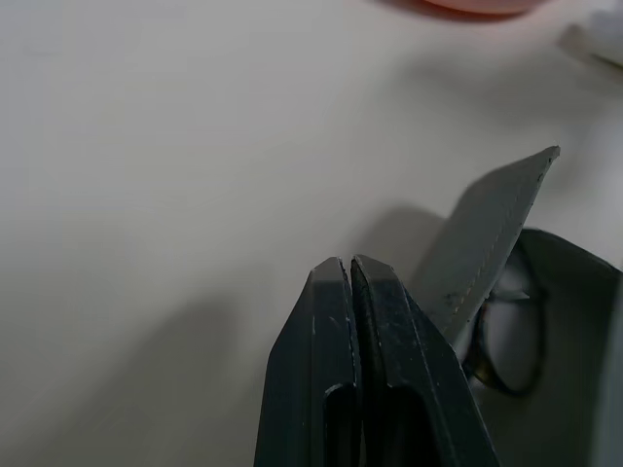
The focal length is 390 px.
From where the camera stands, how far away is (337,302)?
0.073m

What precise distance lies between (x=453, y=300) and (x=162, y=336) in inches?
3.72

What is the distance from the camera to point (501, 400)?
0.420 ft

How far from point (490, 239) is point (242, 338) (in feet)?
0.277

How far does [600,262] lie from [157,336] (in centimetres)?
15.5

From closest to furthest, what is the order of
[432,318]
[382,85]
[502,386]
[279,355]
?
[279,355], [432,318], [502,386], [382,85]

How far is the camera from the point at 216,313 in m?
0.135

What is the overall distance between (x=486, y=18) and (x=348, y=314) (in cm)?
28.0

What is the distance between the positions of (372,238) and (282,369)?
0.106 m

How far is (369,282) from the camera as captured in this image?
0.251ft

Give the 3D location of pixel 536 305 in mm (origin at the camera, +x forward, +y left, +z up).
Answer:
(143, -84, -26)

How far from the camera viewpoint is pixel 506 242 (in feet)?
0.317

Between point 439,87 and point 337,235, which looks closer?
point 337,235

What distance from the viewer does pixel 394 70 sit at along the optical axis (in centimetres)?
22.2

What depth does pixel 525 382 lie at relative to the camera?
129 mm

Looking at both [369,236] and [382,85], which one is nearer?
[369,236]

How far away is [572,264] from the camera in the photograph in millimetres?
138

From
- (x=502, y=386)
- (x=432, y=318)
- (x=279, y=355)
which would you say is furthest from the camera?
(x=502, y=386)

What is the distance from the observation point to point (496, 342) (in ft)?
0.460

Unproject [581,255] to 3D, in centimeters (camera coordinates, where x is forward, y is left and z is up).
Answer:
(13.6, -9.6, -0.7)

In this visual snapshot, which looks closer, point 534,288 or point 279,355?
point 279,355

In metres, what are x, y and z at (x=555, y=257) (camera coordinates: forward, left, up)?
(0.142, -0.090, -0.008)
